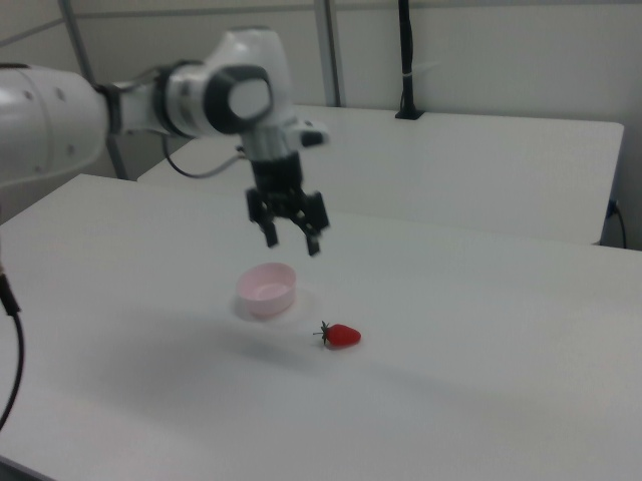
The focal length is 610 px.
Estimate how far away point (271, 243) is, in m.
0.997
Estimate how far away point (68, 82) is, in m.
0.605
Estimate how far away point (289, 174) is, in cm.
89.1
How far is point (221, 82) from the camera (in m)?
0.754
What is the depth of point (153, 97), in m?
0.806
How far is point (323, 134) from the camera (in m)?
0.874
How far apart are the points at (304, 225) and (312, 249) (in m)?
0.041
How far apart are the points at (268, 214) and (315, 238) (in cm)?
8.7
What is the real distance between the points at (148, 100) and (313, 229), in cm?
29.3
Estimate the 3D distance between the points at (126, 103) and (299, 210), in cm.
29.2
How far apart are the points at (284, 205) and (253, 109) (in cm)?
17.6
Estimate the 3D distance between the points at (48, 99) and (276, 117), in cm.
33.5
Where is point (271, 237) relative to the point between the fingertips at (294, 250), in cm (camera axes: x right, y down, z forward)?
-3.9, -1.9, 1.9
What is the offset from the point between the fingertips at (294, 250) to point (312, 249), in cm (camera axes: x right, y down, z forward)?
3.0, -0.2, -4.2
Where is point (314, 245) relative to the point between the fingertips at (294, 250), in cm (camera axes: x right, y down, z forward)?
3.3, -0.8, -4.8
